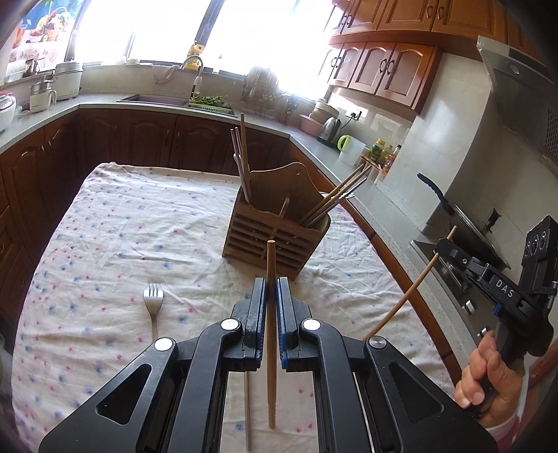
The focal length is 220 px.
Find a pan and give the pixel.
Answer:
(464,227)

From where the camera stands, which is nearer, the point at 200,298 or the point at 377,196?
the point at 200,298

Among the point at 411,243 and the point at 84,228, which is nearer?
the point at 84,228

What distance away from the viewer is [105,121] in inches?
35.11

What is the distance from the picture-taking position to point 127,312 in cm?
22.7

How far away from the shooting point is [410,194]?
80.7 cm

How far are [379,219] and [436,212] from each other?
1.063ft

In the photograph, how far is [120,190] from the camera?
0.403 meters

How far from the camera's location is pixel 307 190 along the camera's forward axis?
0.353 m

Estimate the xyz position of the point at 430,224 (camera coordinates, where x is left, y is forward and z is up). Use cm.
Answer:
(-68.4, 72.3, 1.8)

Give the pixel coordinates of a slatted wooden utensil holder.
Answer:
[279, 239]

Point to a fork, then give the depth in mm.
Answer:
(153, 307), 241 mm

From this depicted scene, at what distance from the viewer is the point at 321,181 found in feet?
3.064

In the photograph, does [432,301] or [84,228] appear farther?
[432,301]

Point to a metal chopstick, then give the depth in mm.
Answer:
[247,408], 188 mm

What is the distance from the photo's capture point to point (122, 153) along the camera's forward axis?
106.5 centimetres

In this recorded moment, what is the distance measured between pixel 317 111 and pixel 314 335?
1.771 metres

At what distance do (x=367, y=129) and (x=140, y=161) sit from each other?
158.7 cm

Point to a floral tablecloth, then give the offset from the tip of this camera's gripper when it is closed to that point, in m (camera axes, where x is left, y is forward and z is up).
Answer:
(122, 227), offset (0.269, 0.201, 0.038)

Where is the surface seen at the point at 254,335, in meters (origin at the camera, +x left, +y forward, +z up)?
(0.005, 0.071, -0.038)

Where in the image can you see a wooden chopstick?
(270, 314)

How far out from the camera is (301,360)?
62 mm

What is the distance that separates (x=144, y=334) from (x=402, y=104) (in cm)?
123.2
